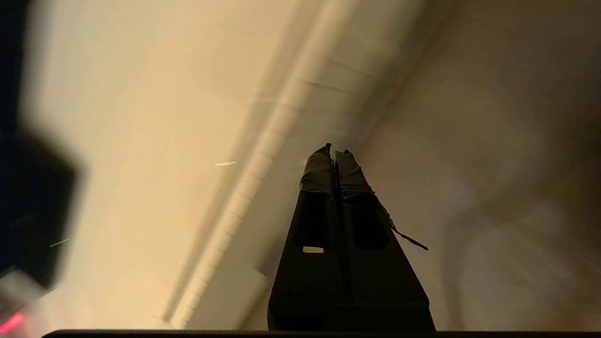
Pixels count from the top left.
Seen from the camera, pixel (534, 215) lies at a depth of 514 mm.
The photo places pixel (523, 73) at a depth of 499 mm.
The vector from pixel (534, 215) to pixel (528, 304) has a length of 166 mm.
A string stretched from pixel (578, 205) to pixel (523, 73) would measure 232 mm.
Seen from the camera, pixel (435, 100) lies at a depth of 561 mm.
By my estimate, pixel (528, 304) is 536 mm from the camera.
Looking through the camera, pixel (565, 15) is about 476 mm away.
